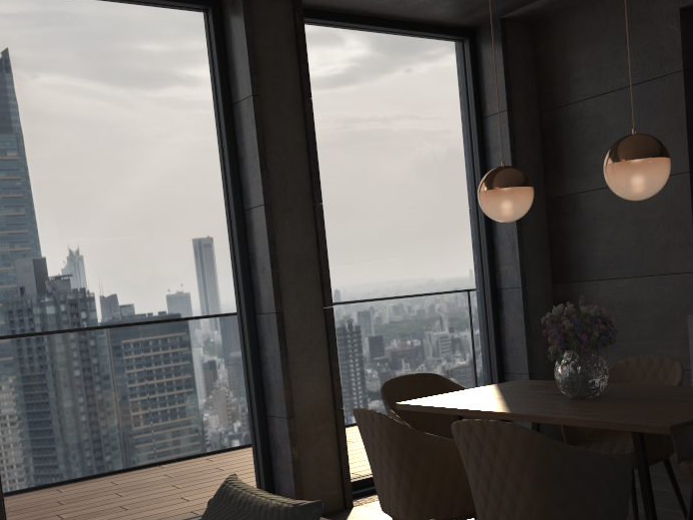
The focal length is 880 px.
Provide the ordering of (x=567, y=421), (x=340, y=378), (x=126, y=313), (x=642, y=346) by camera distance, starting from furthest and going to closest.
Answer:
(x=642, y=346) > (x=340, y=378) > (x=126, y=313) > (x=567, y=421)

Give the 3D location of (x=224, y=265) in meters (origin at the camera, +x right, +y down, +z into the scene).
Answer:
(-0.70, 0.04, 5.17)

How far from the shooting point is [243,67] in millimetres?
5097

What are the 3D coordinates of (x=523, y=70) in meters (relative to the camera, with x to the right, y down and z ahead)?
(1.23, -1.30, 6.23)

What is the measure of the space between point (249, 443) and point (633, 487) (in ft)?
7.61

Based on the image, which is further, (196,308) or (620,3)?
(620,3)

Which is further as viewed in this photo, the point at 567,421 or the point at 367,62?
the point at 367,62

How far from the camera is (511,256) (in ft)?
20.0

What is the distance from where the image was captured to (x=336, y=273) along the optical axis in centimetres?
558

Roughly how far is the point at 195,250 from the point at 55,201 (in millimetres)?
780

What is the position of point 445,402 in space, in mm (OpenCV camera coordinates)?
(424, 609, 3720)

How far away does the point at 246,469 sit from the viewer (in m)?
5.12

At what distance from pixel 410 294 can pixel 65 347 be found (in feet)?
7.40

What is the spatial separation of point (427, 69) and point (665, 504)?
3.25m

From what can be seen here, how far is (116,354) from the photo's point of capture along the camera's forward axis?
15.7 ft

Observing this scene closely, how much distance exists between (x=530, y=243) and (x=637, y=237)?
798mm

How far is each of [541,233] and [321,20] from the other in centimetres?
206

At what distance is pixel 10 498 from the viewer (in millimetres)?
4426

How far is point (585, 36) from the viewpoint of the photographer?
19.3ft

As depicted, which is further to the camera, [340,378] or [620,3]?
[620,3]

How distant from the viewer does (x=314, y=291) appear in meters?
5.17

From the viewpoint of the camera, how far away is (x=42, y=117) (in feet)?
15.5

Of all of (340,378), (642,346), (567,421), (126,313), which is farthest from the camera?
(642,346)
